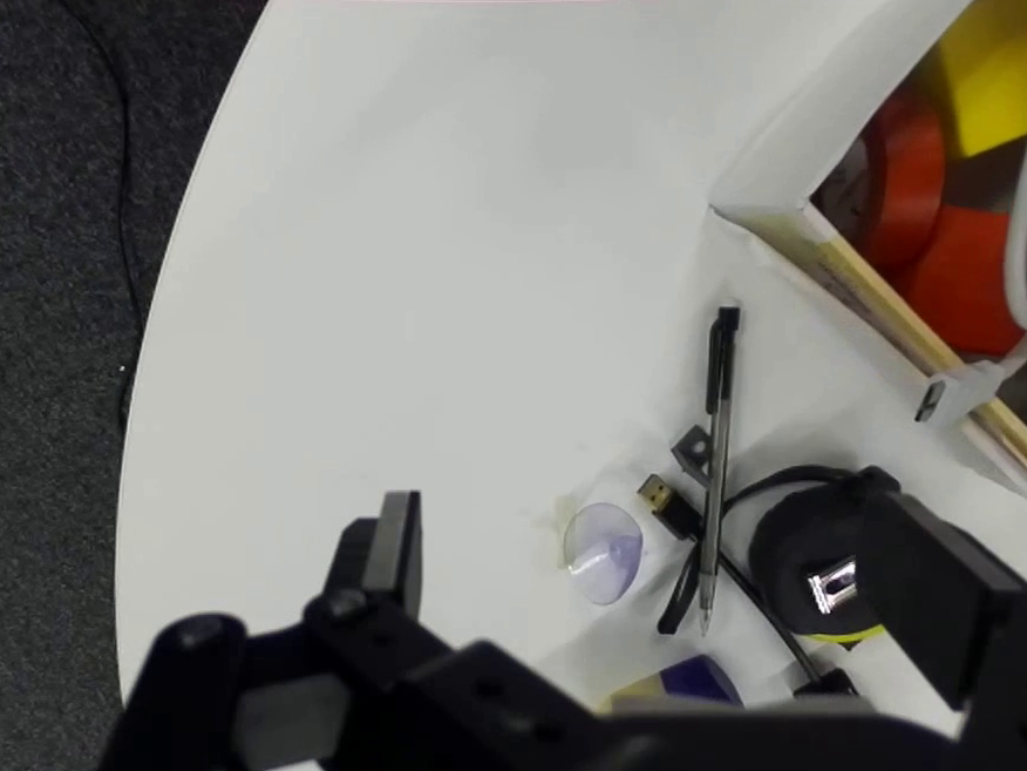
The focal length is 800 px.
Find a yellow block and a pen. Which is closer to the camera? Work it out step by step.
Yellow block: at (987, 68), depth ≈ 27.0 cm
Pen: at (727, 324), depth ≈ 33.8 cm
Compare the depths: 27.0 < 33.8
Closer: yellow block
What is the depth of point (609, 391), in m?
0.356
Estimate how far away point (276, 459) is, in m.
0.368
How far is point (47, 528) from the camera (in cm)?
118.9
